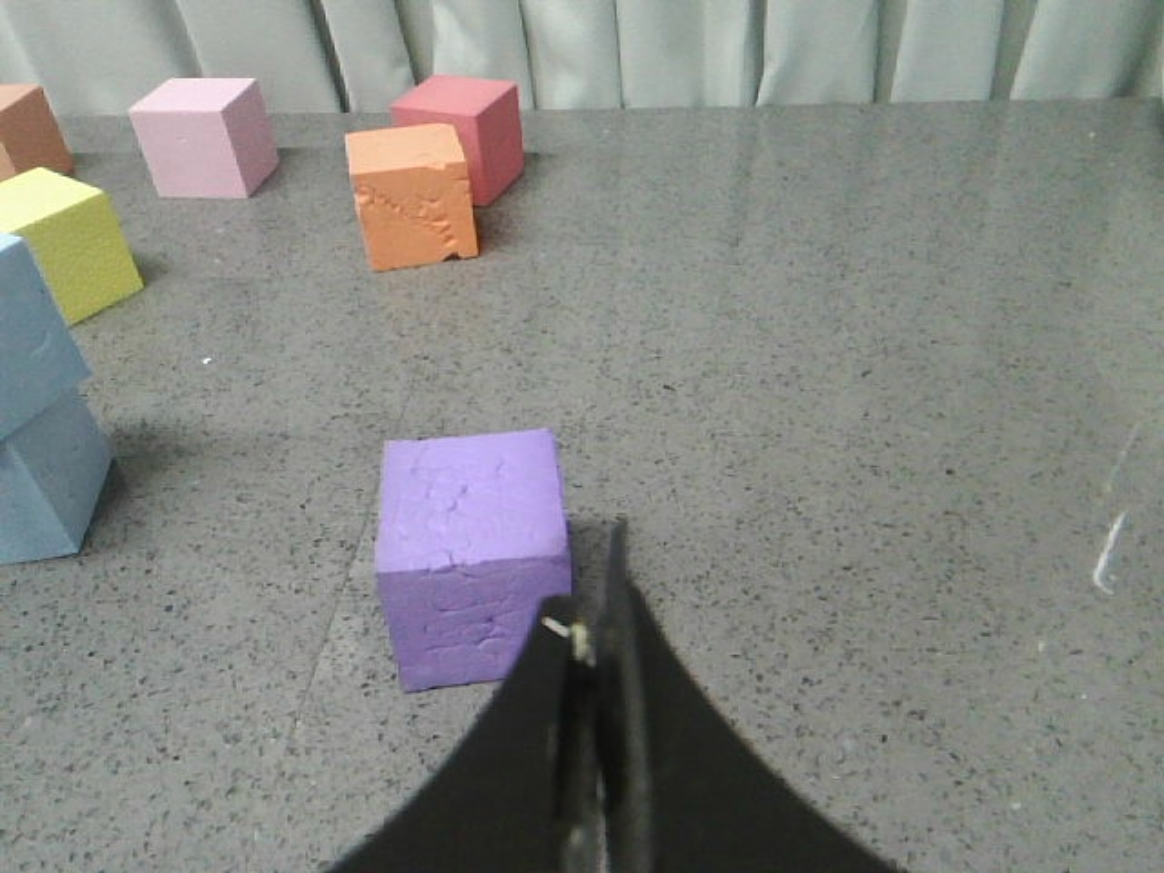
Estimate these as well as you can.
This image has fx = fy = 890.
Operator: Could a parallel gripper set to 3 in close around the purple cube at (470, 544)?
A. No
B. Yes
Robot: B. Yes
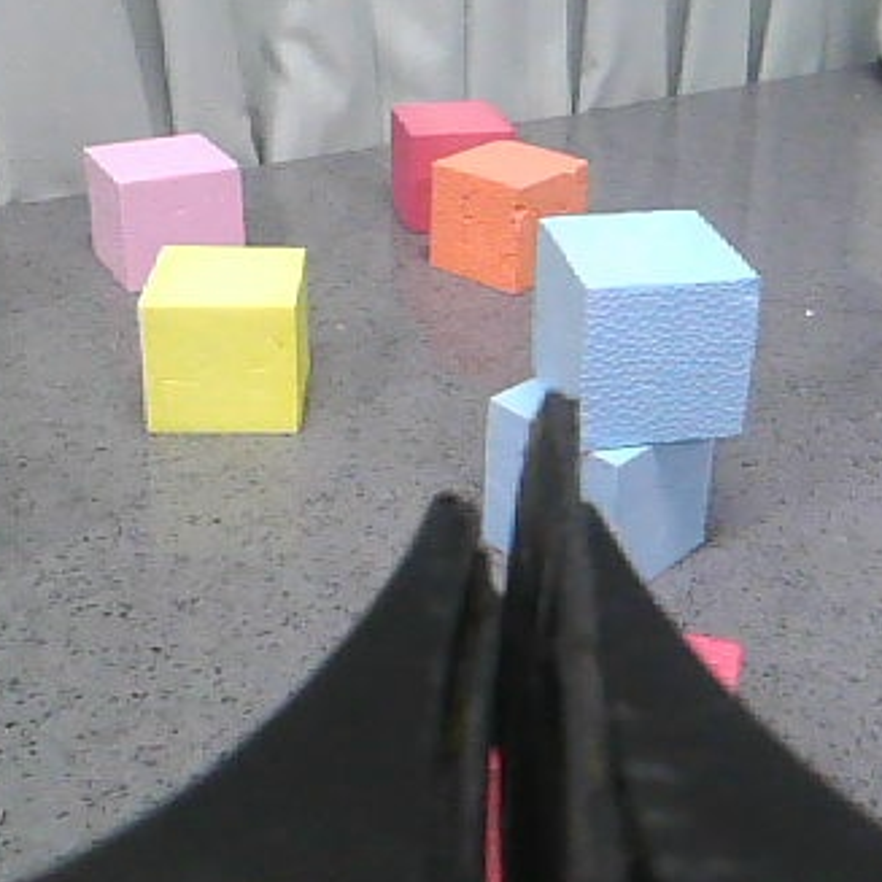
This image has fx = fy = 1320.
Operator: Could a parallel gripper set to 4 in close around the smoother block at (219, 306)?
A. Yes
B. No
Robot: A. Yes
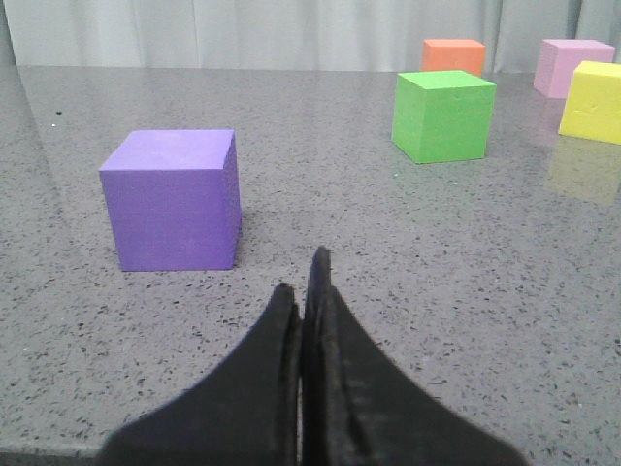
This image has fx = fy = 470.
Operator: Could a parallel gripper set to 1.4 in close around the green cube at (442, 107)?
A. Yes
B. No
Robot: B. No
